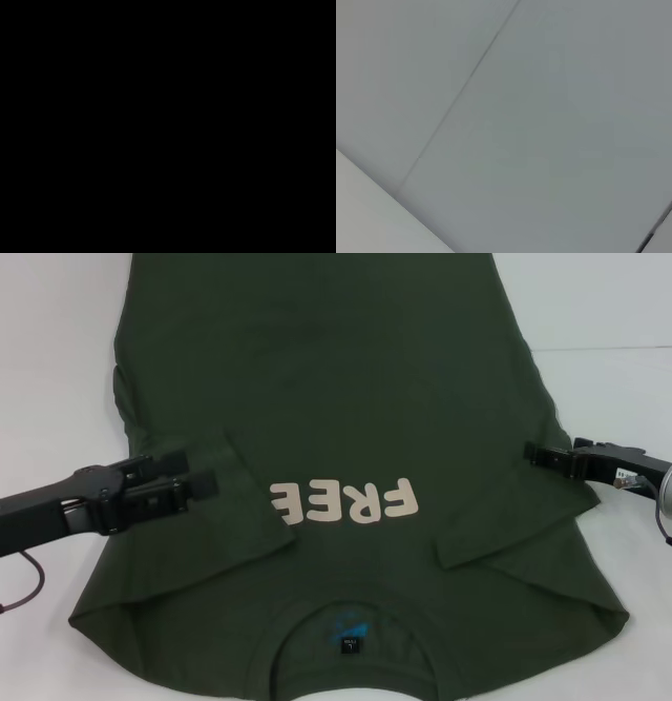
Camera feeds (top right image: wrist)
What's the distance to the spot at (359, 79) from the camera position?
110 centimetres, roughly.

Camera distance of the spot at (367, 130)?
Approximately 108 centimetres.

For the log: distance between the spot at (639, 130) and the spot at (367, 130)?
It comes to 47 centimetres.

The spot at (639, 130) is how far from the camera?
Looks like 90 centimetres.

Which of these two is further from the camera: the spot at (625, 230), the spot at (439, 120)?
The spot at (439, 120) lies farther out.

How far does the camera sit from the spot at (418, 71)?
It's roughly 106 centimetres from the lens.

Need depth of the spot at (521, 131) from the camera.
Approximately 97 centimetres.

